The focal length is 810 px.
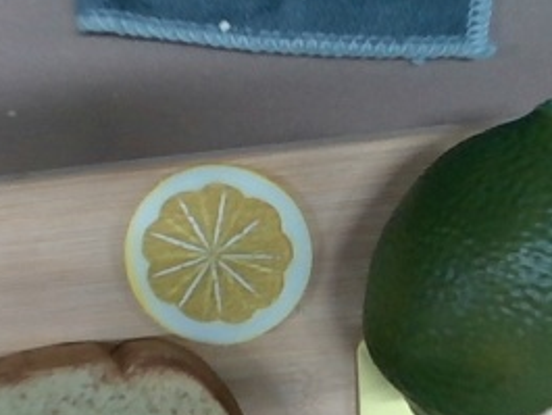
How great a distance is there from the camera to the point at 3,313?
0.255 m

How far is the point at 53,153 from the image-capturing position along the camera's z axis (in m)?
0.257

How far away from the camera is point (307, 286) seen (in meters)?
0.265

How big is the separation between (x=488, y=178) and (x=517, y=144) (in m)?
0.011

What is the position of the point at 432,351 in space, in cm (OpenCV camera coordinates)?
(3.9, 3.7, 21.1)

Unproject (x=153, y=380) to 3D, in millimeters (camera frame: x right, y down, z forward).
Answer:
(-39, 54, 248)

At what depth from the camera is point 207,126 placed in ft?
0.854

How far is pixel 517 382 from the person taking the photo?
0.684ft

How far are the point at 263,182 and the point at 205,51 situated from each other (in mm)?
45

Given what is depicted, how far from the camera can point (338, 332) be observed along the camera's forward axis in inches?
10.62

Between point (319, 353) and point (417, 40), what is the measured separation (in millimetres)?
103

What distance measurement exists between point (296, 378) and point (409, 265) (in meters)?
0.076

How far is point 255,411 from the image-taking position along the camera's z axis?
27.4 cm

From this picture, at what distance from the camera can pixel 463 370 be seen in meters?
0.209

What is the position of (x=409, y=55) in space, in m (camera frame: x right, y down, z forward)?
(0.040, -0.046, 0.259)

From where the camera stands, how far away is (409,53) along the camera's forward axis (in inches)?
10.19

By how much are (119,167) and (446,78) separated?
0.106m
